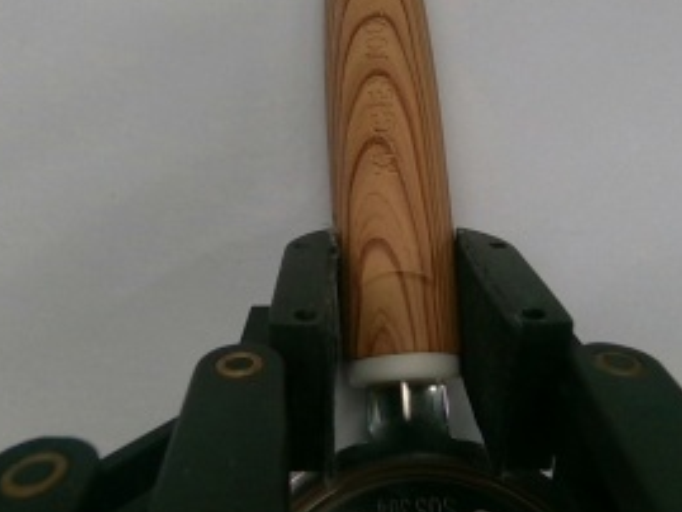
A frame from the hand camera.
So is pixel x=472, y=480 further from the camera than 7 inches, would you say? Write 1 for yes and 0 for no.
0
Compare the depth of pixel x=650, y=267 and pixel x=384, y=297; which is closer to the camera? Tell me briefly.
Closer: pixel x=384, y=297
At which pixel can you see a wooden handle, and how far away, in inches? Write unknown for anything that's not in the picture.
x=389, y=155, 3.7 inches
